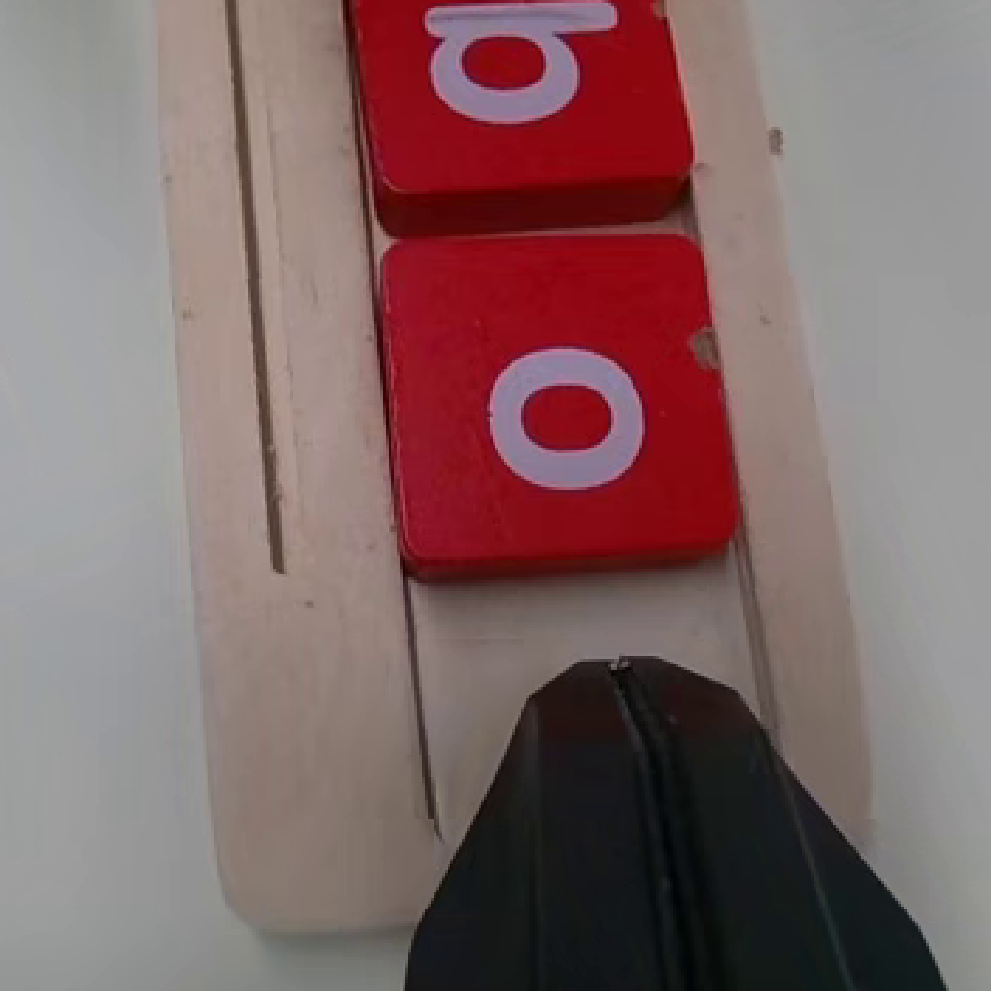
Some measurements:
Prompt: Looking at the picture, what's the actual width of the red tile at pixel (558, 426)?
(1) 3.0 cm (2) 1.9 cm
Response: 1

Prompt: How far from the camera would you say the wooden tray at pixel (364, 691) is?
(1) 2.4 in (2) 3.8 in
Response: 2

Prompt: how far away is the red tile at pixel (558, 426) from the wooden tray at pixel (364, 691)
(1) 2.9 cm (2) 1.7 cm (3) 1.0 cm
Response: 1

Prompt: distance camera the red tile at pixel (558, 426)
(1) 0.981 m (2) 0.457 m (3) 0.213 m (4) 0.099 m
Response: 4

